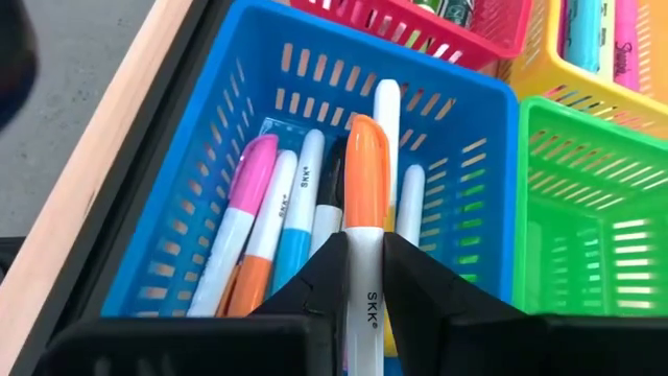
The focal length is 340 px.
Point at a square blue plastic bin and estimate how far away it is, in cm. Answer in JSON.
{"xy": [295, 68], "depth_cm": 13.8}
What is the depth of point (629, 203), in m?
0.175
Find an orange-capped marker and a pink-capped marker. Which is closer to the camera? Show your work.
Orange-capped marker: at (367, 157), depth ~ 10.9 cm
Pink-capped marker: at (248, 184), depth ~ 14.2 cm
Depths: 10.9 < 14.2
Answer: orange-capped marker
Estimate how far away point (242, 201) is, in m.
0.139
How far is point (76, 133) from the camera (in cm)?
92.7
